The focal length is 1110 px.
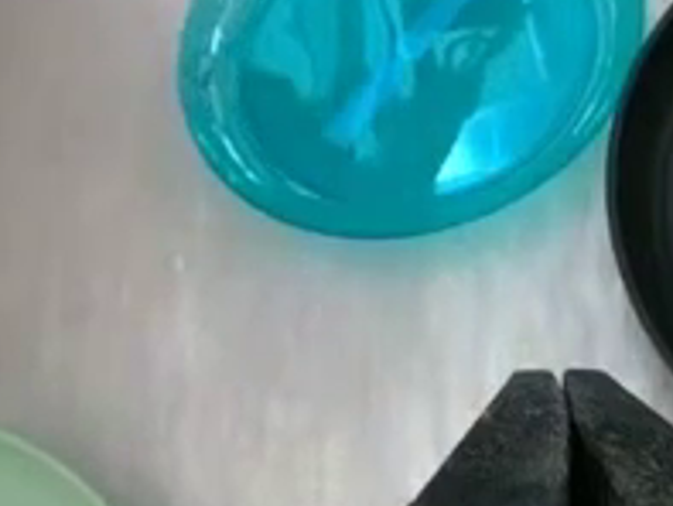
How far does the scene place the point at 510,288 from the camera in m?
0.324

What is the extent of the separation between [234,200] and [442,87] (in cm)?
7.7

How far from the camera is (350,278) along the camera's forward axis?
34.2cm

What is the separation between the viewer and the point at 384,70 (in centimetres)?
36.8

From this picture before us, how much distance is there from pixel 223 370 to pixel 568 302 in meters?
0.106

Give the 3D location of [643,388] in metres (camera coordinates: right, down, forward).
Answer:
(0.086, 0.038, 0.300)

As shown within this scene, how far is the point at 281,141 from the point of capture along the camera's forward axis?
0.367m

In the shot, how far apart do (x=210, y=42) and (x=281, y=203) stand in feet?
0.239

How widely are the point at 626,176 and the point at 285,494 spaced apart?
0.434 ft

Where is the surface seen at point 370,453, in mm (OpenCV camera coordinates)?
(11, 57, 316)

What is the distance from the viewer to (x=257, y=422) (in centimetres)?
33.1

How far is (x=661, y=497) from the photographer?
0.250 feet

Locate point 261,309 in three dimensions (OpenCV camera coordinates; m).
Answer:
(-0.022, 0.017, 0.347)

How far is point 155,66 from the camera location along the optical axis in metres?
0.402

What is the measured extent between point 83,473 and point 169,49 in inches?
6.00

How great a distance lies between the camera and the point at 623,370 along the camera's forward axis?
11.96 inches

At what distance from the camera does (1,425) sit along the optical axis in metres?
0.357

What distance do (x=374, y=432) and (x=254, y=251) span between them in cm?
7.4
